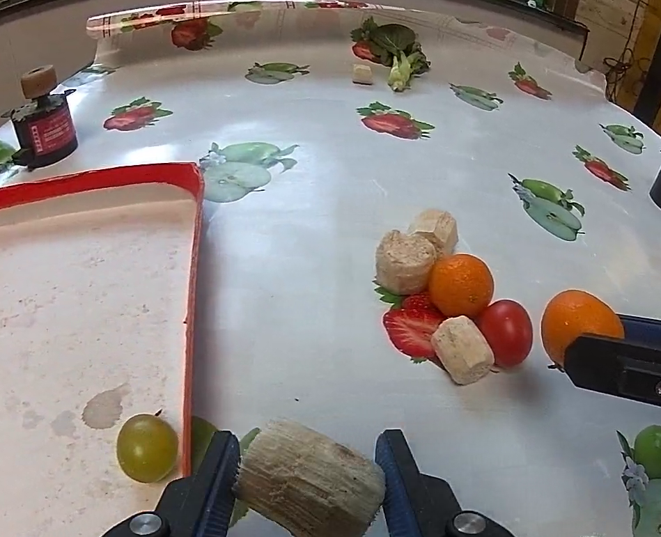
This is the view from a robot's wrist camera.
Relative to the surface at column 398, row 165, how far back does the surface at column 213, row 41 sit (cm)? Roughly is fine. Answer: Roughly 21 centimetres
What distance is the surface at column 493, row 125 from the camera at (cm)? Roughly is fine. Answer: Roughly 47 centimetres
What's the z-distance of the surface at column 62, row 306 from the camera (cm)? Roughly is fine. Answer: Roughly 21 centimetres
In this picture, how far from the camera is the surface at column 575, row 52 (cm)? Roughly is fine. Answer: Roughly 121 centimetres
Compare the depth of the surface at column 175, row 238 and the surface at column 650, row 476; which is closer to the camera? Answer: The surface at column 650, row 476
Distance, the surface at column 213, row 41 to the surface at column 493, row 125 (cm)? Roughly is fine. Answer: Roughly 41 centimetres
How far is the surface at column 62, row 306 away from the surface at column 575, row 52 (cm)? Roughly is fine. Answer: Roughly 165 centimetres
Using depth, how far is the surface at column 650, row 476 from the surface at column 175, row 238 (cm)? Roughly is fine. Answer: Roughly 32 centimetres
